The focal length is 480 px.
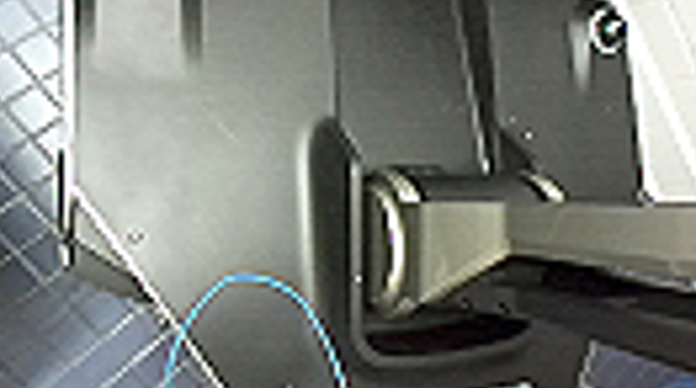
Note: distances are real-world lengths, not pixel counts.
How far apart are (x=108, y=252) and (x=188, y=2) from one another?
0.741 ft

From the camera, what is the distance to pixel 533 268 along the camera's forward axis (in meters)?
0.302

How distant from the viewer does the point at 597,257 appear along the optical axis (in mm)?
236

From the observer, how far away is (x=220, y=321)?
1.304 feet

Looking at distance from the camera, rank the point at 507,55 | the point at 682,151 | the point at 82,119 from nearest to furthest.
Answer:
the point at 82,119, the point at 507,55, the point at 682,151

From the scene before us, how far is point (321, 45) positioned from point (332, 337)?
10.92 inches

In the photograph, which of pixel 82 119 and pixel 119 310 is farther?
pixel 119 310

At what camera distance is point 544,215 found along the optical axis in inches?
10.40

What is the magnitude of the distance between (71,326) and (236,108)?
0.442m

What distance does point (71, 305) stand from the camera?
0.648m

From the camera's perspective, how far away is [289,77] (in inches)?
17.82

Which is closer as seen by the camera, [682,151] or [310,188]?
[310,188]

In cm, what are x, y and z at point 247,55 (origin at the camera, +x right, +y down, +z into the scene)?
(-9.2, -12.5, 43.9)

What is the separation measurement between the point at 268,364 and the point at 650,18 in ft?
3.063

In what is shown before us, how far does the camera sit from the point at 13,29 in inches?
24.52

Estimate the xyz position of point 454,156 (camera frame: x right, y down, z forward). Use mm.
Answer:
(123, -43, 556)

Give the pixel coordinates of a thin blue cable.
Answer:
[247,279]

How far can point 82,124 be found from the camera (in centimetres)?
38.3
